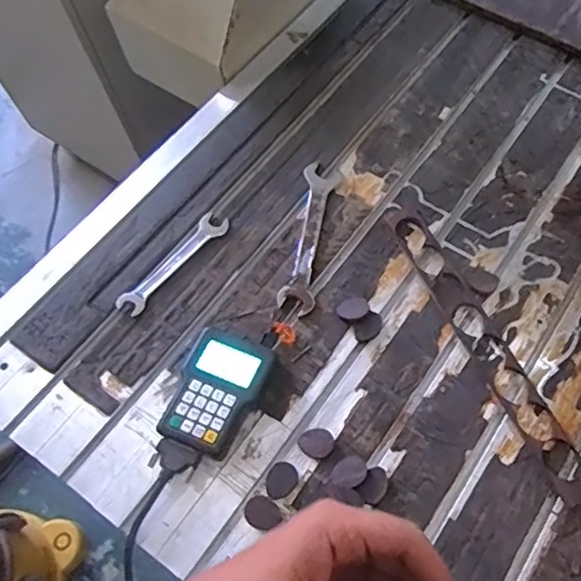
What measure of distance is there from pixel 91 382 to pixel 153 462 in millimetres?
146

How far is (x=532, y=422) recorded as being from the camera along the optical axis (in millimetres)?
711

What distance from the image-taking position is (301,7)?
1.078 m

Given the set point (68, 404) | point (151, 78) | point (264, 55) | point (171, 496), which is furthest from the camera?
point (151, 78)

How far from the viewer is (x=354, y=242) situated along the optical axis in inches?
33.71

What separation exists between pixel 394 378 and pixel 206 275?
11.90 inches

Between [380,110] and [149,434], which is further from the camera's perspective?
[380,110]

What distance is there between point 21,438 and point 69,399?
0.070 metres

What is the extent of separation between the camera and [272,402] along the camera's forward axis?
0.761m

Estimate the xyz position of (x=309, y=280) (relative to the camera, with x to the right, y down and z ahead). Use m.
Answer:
(0.031, -0.014, 0.829)

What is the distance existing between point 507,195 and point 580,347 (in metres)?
0.257

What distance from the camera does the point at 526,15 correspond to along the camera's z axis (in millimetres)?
1030

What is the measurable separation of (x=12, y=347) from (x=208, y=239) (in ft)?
0.964

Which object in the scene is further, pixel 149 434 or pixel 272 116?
pixel 272 116

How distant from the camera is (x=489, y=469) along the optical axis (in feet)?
2.276

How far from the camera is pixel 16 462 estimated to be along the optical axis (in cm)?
151.8

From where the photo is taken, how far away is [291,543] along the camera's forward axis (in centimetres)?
27.6

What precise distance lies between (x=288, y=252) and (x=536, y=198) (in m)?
0.383

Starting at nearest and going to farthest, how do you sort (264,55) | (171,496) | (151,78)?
(171,496) → (264,55) → (151,78)

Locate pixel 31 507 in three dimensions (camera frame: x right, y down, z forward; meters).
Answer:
(-0.597, 0.511, 1.469)

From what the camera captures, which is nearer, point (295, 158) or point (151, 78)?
point (295, 158)

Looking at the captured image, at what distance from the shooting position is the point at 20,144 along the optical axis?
2001 mm

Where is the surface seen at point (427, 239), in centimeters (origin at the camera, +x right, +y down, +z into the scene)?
(20.2, -7.4, 84.4)
